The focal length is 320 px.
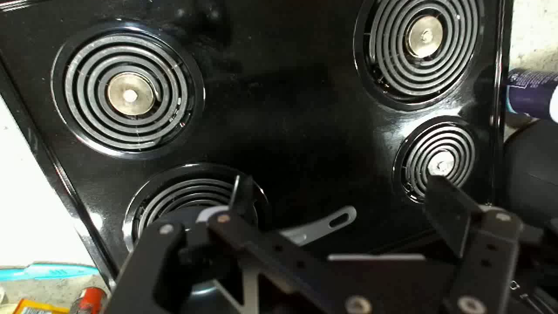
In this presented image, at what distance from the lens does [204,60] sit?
1.446 feet

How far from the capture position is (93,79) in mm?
405

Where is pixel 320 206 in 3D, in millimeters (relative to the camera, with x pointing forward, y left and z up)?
(573, -70, -88)

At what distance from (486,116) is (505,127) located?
0.07 meters

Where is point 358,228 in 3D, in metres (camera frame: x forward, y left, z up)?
(0.614, -0.148, -0.136)

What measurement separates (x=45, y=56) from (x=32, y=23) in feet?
0.12

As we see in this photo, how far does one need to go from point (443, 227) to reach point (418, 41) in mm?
443

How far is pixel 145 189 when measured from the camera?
0.47 meters

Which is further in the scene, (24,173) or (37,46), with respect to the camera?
(24,173)

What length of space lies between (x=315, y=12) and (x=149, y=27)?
0.744 ft

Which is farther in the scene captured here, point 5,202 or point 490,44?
point 490,44

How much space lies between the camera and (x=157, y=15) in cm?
40.7

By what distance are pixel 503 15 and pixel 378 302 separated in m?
0.64

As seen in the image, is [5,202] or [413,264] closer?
[413,264]

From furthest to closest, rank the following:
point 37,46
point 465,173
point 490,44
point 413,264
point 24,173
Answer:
point 465,173 > point 490,44 > point 24,173 > point 37,46 > point 413,264

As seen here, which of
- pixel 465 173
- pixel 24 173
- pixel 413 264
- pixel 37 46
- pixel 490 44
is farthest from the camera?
pixel 465 173

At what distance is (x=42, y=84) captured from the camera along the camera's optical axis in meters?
0.40

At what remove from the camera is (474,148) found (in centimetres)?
61.9

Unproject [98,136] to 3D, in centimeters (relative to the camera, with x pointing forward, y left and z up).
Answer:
(43.0, 24.5, 2.9)

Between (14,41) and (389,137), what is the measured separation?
0.55 meters

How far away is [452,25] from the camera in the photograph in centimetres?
51.2

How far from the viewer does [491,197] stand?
68.0 cm

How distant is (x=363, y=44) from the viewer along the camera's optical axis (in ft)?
1.61
